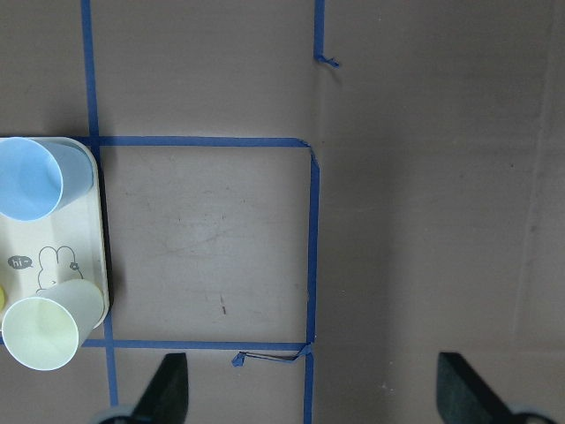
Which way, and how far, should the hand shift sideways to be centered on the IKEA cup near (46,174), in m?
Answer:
Left: 0.27 meters
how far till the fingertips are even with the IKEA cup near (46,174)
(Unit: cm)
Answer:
29 centimeters
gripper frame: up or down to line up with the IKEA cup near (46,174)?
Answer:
Up
